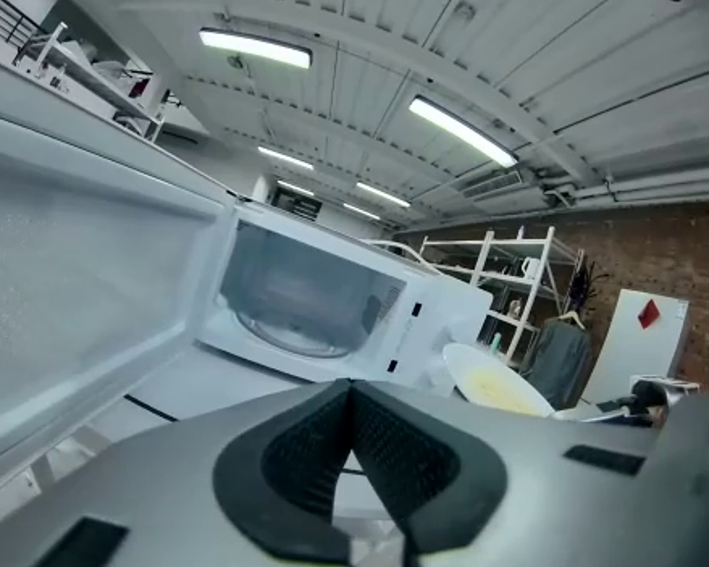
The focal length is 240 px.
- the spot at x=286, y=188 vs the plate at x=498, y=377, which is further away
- The spot at x=286, y=188
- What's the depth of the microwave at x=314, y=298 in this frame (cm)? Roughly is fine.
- ~62 centimeters
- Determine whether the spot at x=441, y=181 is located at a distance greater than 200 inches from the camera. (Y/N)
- N
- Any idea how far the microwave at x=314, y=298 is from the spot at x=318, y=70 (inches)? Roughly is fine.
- ~111 inches
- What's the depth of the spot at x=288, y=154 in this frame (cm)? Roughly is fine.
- ~390 centimeters
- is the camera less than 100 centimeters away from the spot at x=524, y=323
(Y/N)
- N
